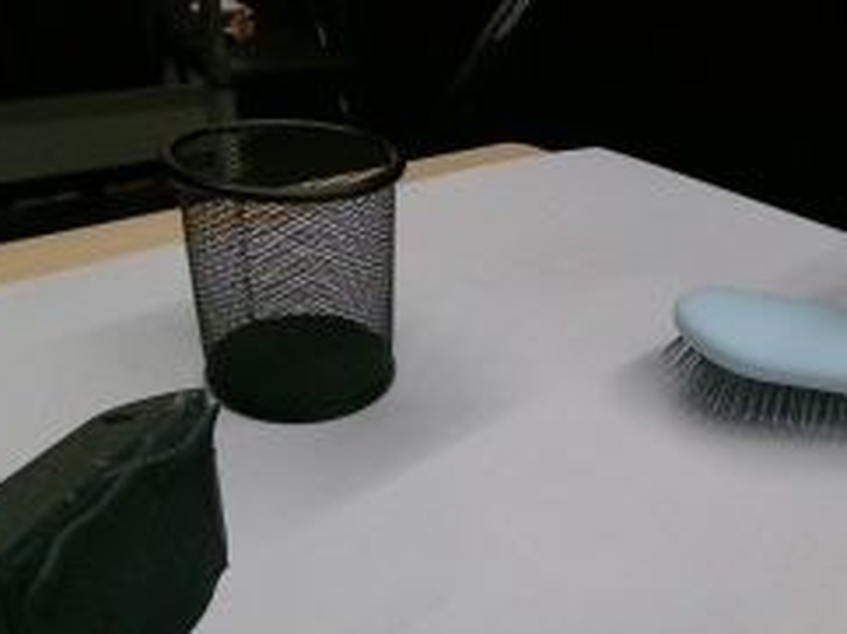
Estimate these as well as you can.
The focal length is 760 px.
Panning which way, left or right, would be a mistake if you want the brush located at (x=796, y=345) centred in the shot?
Left.
From the camera's view, to catch the brush located at (x=796, y=345) before it topples sideways into the cup located at (x=288, y=264), put the support on its right or left side?
Left.
Which side of the image, left or right, is nearer to the cup located at (x=288, y=264)?
Left.
